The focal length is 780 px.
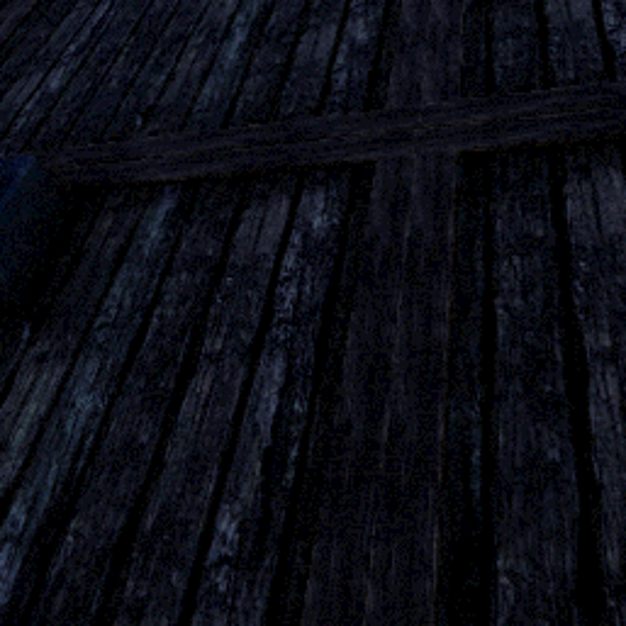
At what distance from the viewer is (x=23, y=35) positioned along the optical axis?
195 inches

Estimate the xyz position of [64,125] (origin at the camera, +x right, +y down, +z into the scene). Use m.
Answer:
(-1.32, -1.00, 3.93)

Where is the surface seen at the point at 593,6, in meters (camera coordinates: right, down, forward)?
(1.23, -1.38, 3.46)

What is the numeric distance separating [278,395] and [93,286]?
100 cm

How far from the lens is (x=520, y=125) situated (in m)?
2.97

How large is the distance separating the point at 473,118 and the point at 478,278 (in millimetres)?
835

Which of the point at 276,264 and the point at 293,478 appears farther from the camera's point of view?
the point at 276,264

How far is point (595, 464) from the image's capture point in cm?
208

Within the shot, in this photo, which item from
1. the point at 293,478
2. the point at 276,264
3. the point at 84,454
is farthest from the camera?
the point at 276,264

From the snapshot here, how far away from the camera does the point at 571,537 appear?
1978 millimetres

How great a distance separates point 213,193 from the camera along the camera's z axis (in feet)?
10.5

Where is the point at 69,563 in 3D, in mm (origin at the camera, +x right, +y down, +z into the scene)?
(-692, 688, 2226)

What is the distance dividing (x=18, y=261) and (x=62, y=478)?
3.12ft

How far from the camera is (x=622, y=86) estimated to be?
2.98 metres

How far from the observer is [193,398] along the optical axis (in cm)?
251

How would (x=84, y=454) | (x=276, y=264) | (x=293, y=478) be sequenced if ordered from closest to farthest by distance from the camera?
(x=293, y=478), (x=84, y=454), (x=276, y=264)

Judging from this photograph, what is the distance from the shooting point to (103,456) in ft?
8.01

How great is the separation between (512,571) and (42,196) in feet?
7.26

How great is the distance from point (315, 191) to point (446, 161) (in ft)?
1.69

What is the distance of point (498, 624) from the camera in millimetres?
1889

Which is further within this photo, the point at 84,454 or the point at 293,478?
the point at 84,454

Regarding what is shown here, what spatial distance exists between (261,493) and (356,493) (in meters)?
0.28
